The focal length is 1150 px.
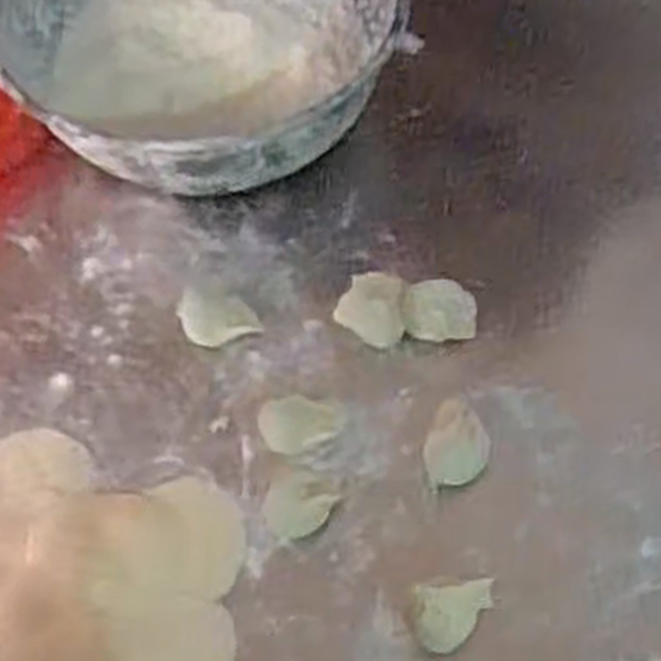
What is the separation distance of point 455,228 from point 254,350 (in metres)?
0.132

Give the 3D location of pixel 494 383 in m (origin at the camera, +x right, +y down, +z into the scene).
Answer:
(0.085, 0.027, 0.590)

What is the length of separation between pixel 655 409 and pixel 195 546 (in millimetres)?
246

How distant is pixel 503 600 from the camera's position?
53.8 cm

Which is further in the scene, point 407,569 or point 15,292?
point 15,292

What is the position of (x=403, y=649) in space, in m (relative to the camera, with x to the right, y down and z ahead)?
(0.034, 0.150, 0.532)

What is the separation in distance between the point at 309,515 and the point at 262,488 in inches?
1.15

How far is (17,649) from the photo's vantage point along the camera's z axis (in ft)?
1.728

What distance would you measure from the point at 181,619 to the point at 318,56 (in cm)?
34.4

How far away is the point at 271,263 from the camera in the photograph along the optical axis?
647 mm

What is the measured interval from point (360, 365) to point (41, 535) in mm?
179

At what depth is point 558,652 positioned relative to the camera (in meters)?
0.521

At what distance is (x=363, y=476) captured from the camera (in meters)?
0.575

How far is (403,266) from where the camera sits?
0.639m

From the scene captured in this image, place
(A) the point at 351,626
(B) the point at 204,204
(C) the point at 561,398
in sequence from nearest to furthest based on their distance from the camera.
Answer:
(A) the point at 351,626, (C) the point at 561,398, (B) the point at 204,204

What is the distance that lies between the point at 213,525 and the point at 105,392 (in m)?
0.098

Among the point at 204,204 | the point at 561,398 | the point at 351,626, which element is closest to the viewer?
the point at 351,626

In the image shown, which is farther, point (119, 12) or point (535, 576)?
point (119, 12)

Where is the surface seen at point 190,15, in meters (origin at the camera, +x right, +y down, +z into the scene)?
(-0.080, -0.184, 0.715)

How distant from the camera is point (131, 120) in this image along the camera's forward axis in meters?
0.702

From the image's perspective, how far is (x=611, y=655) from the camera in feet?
1.687

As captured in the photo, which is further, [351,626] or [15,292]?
[15,292]

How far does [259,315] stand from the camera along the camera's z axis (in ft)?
2.066
